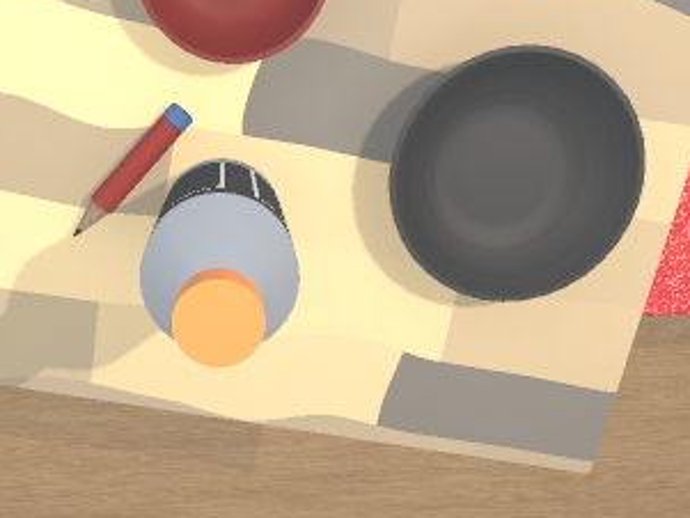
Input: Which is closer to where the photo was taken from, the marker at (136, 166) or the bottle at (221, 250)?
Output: bottle
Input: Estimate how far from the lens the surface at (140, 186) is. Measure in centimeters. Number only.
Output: 39.9
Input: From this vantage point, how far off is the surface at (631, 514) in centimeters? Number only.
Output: 125.7
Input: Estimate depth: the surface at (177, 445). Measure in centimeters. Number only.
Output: 112.5
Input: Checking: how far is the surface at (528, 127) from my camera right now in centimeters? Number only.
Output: 41.6
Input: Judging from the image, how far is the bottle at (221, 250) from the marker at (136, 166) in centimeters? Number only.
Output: 13.4
